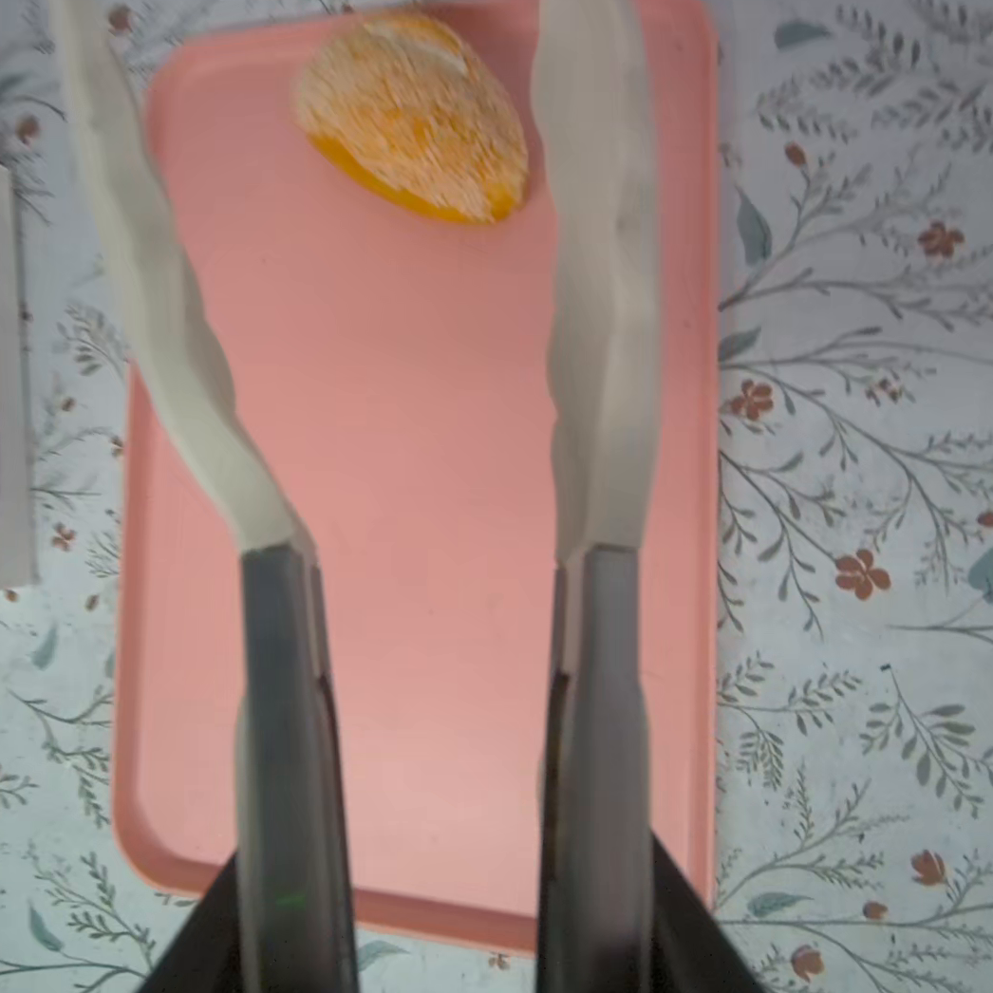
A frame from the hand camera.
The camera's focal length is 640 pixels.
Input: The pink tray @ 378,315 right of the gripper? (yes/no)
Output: no
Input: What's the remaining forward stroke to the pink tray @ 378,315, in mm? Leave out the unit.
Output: 230
